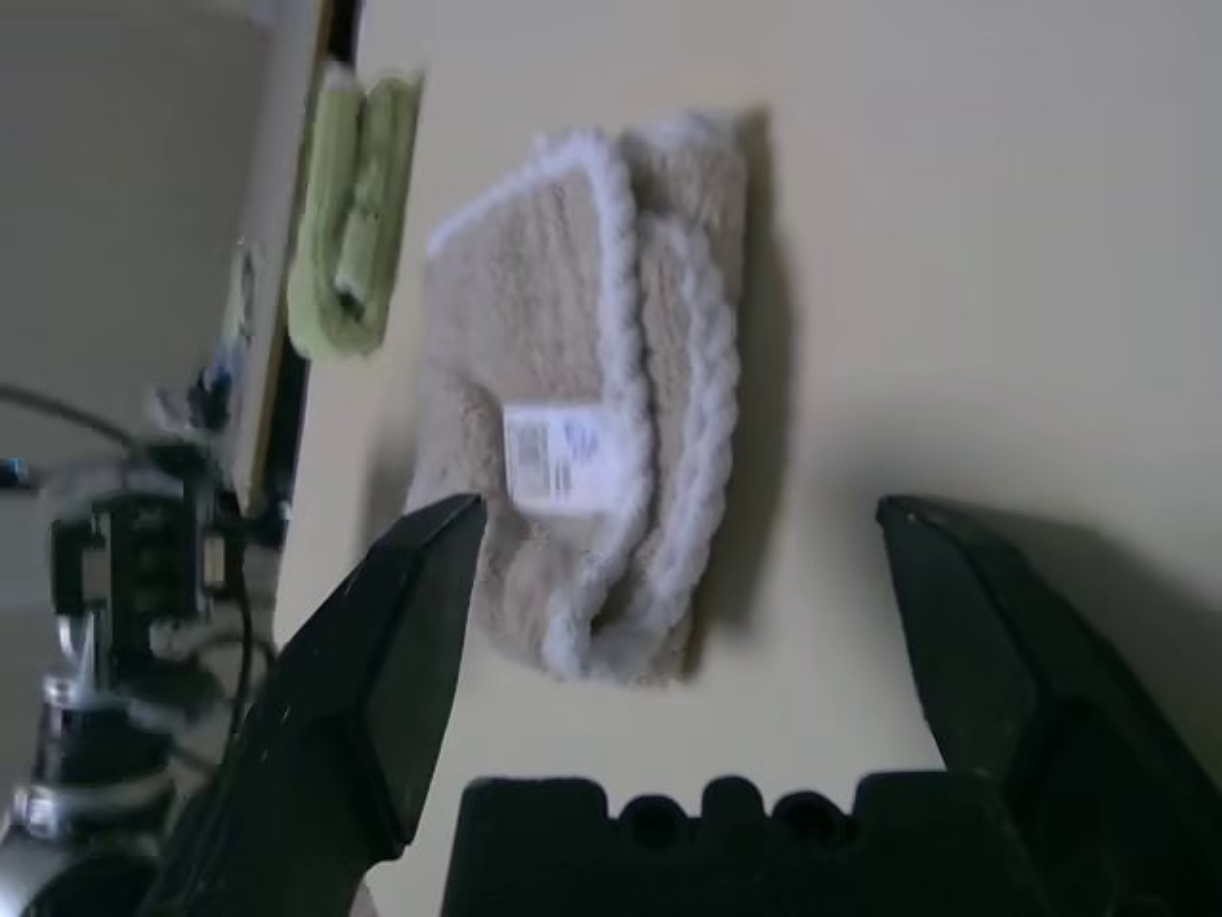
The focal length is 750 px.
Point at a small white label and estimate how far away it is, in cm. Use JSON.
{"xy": [562, 463], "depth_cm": 18.4}
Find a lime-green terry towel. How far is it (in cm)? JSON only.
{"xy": [346, 258], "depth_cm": 45.4}
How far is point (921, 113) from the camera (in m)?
0.130
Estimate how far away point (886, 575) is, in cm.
12.4
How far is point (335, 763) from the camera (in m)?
0.076
